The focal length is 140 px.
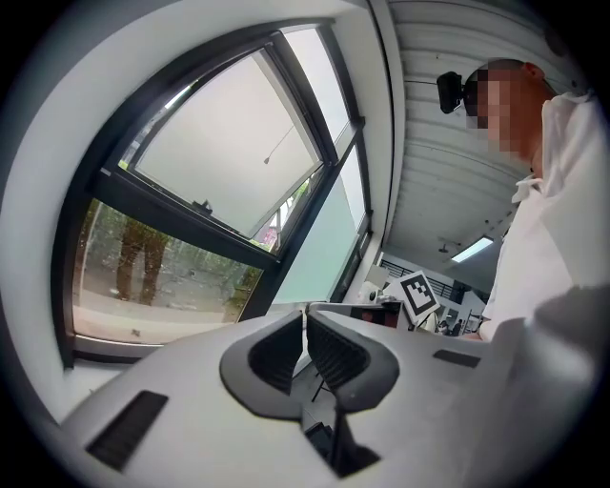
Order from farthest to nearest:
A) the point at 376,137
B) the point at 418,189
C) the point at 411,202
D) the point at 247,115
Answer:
the point at 411,202 → the point at 418,189 → the point at 376,137 → the point at 247,115

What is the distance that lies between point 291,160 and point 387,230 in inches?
124.79

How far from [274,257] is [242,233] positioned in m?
0.311

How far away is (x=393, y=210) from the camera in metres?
2.396

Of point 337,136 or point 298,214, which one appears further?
point 337,136

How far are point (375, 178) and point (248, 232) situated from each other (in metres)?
1.838

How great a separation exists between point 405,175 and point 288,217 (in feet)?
6.306

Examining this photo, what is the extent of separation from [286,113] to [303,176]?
0.431m

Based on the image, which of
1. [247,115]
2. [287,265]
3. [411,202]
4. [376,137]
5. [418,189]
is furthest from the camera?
[411,202]

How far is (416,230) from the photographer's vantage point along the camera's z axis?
8.948ft

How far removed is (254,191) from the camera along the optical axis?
83.6 cm

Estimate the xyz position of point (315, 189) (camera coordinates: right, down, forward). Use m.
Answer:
(0.076, -0.351, 0.918)

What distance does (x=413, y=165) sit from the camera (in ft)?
4.911

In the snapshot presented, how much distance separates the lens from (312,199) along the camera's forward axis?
2.976 feet

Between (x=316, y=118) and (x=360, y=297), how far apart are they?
6.812 ft

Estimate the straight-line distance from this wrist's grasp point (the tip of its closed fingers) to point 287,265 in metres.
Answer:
0.767

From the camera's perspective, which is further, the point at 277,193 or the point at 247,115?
the point at 277,193

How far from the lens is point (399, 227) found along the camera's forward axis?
9.821ft

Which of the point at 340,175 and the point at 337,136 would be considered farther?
the point at 340,175

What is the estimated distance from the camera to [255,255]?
68.7cm

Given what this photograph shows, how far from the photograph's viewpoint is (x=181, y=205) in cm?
36.8

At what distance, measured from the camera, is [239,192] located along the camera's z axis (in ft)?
2.552

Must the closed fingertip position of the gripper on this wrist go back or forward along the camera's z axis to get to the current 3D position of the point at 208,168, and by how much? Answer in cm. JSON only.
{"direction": "forward", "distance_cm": 48.2}

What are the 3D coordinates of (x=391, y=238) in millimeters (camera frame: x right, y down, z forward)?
(2479, -95, 3745)

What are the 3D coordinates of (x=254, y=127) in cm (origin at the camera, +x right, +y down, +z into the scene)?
(-26.0, -59.4, 60.3)

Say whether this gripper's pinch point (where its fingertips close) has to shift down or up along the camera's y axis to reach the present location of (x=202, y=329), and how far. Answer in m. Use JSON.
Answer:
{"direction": "down", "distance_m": 0.474}

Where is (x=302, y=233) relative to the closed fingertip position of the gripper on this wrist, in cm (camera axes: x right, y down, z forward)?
(-2.0, -11.0, 77.7)
